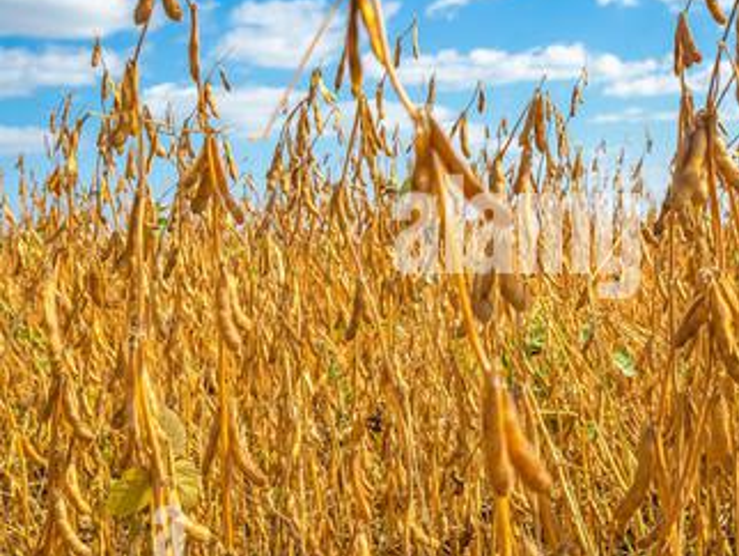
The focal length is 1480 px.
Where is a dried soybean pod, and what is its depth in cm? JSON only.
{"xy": [496, 437], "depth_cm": 59.5}
